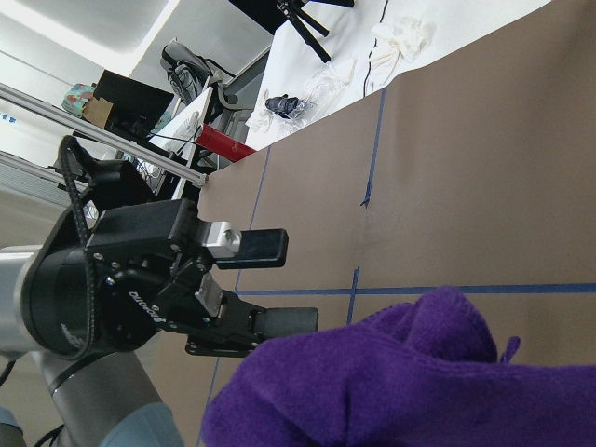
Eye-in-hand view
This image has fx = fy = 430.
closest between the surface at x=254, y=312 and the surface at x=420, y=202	The surface at x=254, y=312
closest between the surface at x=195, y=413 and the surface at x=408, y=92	The surface at x=408, y=92
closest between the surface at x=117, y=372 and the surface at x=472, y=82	The surface at x=117, y=372
